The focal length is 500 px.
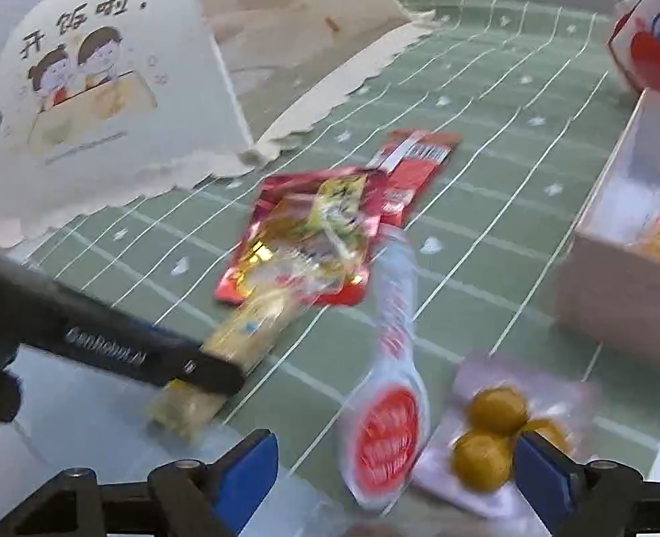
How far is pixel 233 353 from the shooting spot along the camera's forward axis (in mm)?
270

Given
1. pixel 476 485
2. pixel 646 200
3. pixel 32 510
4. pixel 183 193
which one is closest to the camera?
pixel 32 510

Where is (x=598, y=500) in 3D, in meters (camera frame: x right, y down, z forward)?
(0.045, 0.039, 0.070)

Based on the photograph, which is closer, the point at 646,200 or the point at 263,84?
the point at 646,200

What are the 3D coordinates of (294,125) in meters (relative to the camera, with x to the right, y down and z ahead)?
(-0.038, -0.143, 0.488)

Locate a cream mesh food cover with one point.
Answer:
(171, 79)

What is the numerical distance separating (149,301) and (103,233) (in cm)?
13.3

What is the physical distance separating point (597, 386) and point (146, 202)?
406 millimetres

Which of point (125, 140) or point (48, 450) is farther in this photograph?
point (125, 140)

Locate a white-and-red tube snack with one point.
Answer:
[390,403]

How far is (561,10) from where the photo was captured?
590 millimetres

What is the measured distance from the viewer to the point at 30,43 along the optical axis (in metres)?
0.47

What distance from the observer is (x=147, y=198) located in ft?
1.51

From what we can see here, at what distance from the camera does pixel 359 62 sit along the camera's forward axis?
0.59 meters

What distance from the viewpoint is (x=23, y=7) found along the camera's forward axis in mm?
1436

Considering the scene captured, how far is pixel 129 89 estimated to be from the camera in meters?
0.46

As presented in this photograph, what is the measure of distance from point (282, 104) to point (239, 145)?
0.08 meters

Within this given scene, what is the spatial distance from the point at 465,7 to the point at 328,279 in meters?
0.58

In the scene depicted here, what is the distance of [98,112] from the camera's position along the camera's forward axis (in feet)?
1.53
